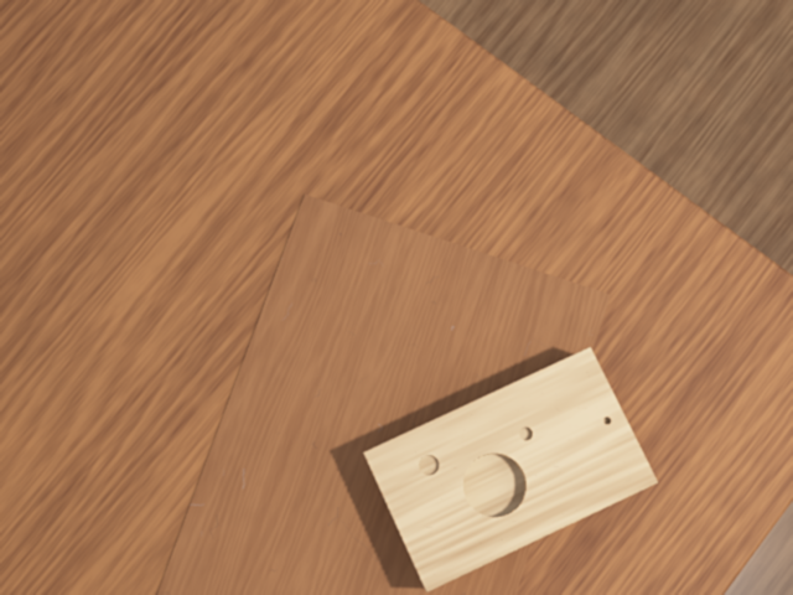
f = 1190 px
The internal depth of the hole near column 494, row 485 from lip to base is 0.5 inches.
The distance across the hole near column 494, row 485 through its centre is 1.6 inches.
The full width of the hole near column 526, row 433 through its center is 0.3 inches.
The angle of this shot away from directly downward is 11 deg.
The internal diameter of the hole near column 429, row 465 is 0.5 inches.
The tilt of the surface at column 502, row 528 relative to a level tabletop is 0 deg.
